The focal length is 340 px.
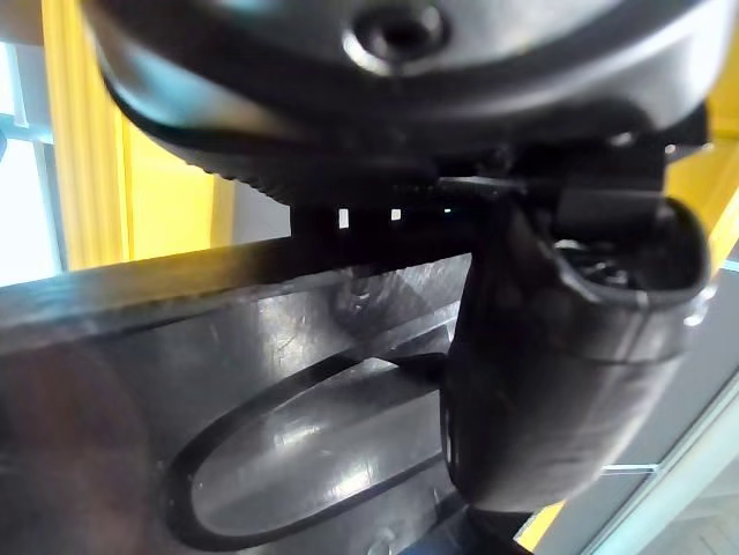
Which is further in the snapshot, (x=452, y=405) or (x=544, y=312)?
(x=452, y=405)

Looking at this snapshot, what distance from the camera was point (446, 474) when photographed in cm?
12.9

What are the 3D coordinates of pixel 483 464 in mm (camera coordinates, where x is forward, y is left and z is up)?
(75, -21, -36)

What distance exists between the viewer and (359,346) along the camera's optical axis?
88 mm

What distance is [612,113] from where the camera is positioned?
0.150ft

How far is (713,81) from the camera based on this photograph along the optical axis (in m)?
0.05

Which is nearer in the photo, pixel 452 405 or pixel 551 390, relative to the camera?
pixel 551 390

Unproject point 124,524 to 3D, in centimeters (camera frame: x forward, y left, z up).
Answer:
(7.5, 5.7, -4.9)

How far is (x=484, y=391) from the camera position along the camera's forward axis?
69 mm

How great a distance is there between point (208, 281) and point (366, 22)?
5.3cm

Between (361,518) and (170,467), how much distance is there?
0.06 metres

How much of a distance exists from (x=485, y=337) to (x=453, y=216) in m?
0.04

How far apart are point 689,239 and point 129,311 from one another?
9.2 centimetres

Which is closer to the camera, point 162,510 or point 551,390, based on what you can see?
point 551,390

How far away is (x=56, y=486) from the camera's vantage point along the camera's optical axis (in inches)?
2.56

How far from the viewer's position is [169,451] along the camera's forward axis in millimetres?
74

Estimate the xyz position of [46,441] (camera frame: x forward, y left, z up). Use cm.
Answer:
(6.2, 6.1, -2.6)

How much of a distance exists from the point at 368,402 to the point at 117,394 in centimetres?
5.7

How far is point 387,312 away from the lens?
8.7 centimetres

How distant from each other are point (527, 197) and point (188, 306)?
0.207 feet

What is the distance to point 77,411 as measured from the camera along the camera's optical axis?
6.2 centimetres
